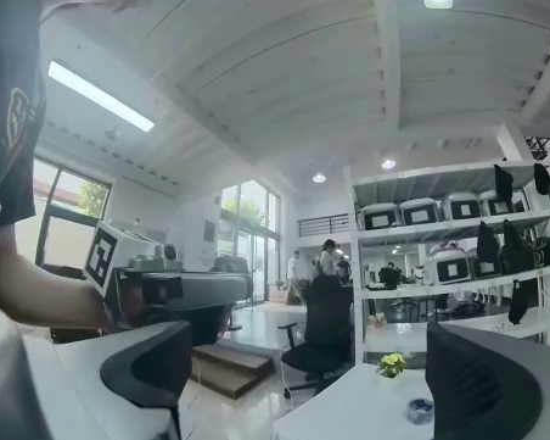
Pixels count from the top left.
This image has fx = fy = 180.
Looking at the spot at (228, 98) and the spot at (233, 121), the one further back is the spot at (233, 121).
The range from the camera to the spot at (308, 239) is 6.33 metres.
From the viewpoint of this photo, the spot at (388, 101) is 1.47 metres away.
